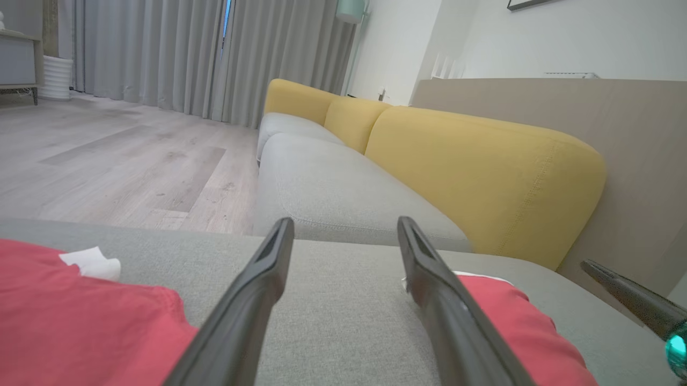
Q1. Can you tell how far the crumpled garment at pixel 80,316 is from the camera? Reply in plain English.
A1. The crumpled garment at pixel 80,316 has a depth from the camera of 141 mm.

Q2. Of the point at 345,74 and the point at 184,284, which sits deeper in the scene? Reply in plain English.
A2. In terms of distance to the camera, between the point at 345,74 and the point at 184,284 the larger belongs to the point at 345,74.

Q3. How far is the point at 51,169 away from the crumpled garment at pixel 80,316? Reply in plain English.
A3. The crumpled garment at pixel 80,316 lies at a distance from the point at 51,169 of about 1496 mm.

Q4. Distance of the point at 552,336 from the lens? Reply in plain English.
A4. The depth of the point at 552,336 is 226 mm.

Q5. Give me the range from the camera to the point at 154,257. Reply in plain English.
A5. Relative to the camera, the point at 154,257 sits at a depth of 279 mm.

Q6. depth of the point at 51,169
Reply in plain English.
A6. The range from the camera to the point at 51,169 is 1087 mm.

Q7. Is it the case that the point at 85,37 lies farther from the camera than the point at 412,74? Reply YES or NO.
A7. YES

